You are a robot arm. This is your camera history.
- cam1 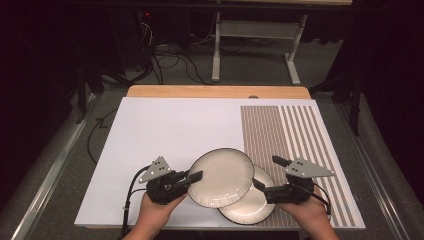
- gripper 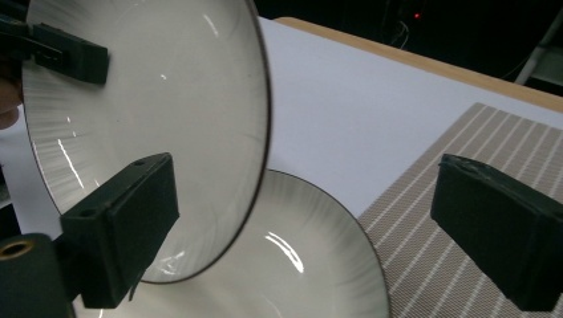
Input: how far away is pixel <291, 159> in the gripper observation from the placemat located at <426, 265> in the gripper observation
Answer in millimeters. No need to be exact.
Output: That's roughly 145 mm.
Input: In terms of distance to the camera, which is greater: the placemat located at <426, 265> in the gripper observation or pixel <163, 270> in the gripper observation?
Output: My answer is the placemat located at <426, 265> in the gripper observation.
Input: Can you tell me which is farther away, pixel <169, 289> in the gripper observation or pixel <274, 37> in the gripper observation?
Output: Pixel <274, 37> in the gripper observation, I'd say.
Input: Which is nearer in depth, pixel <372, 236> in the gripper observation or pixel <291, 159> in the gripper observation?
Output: Pixel <372, 236> in the gripper observation is closest.
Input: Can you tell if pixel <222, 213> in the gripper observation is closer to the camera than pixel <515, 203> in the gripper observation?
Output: no
